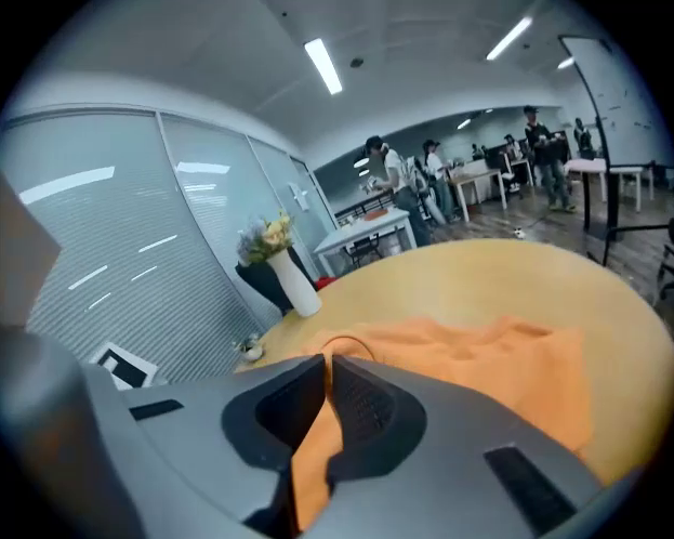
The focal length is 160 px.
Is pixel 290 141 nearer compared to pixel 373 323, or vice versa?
pixel 373 323

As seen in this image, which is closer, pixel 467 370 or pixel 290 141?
pixel 467 370

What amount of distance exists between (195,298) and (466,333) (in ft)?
3.33

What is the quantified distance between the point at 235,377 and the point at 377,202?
3.99m

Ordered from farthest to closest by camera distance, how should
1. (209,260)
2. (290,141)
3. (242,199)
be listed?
(290,141)
(242,199)
(209,260)

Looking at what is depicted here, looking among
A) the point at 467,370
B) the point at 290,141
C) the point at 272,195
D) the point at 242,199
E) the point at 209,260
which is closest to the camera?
the point at 467,370

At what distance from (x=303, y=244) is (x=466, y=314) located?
1.82 metres

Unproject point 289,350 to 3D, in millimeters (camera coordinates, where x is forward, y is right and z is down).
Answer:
(404, -129, 220)

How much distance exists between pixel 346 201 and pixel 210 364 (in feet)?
12.62

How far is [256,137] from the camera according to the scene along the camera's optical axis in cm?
159.9

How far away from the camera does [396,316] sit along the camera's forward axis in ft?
1.15

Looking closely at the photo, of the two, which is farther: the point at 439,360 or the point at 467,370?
the point at 439,360

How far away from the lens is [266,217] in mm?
1411

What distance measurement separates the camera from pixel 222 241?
896mm

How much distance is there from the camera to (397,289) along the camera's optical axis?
44.5 centimetres

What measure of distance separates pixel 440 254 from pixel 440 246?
2.92 inches

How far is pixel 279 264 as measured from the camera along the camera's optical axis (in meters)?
0.48

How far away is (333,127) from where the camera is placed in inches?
107.89

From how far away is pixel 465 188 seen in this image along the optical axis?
105.56 inches

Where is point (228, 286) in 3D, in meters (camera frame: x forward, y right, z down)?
(0.859, -0.646, 0.097)

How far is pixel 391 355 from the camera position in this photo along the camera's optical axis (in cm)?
23.4

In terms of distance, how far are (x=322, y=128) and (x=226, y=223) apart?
3.20 m

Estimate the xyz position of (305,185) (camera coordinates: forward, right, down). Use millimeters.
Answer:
(2751, -561, -1529)
